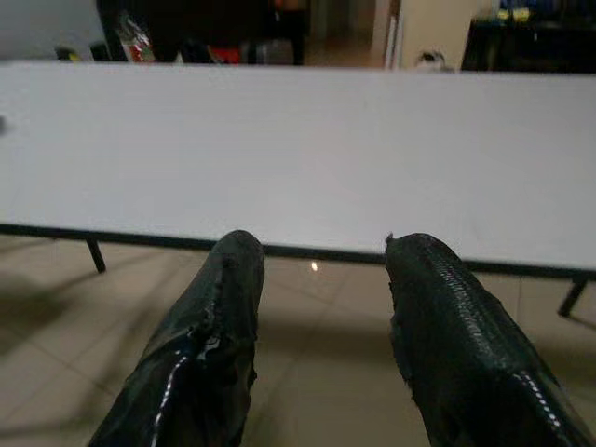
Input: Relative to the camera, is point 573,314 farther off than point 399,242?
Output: yes
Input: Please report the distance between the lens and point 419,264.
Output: about 8.0 cm
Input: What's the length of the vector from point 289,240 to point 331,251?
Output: about 3.4 cm
